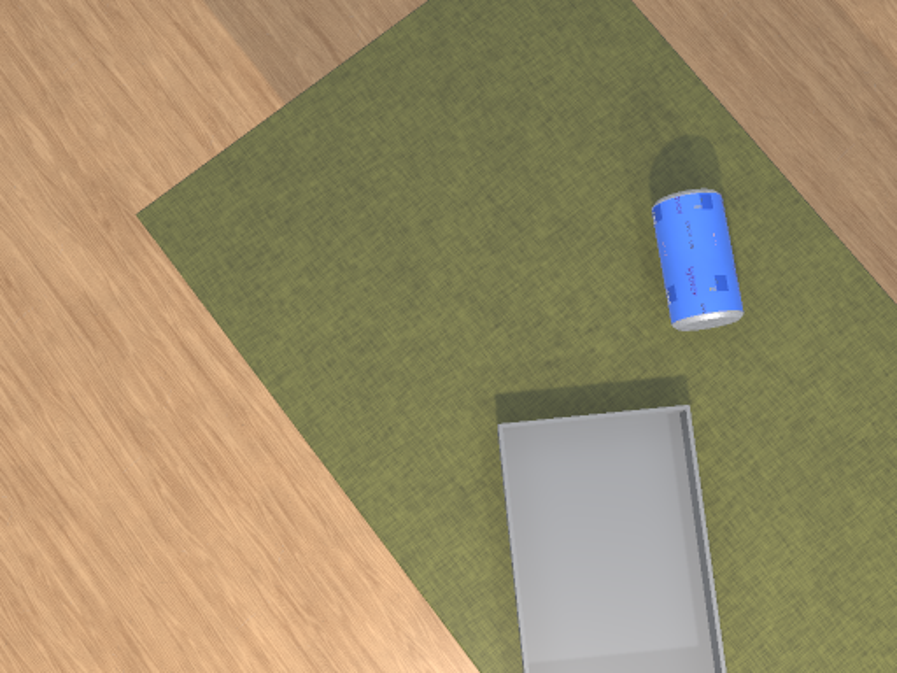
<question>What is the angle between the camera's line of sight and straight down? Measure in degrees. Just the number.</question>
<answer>10</answer>
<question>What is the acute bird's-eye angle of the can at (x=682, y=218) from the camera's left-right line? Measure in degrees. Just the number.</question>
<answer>82</answer>
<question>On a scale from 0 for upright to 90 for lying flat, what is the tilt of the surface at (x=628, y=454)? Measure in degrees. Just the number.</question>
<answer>90</answer>
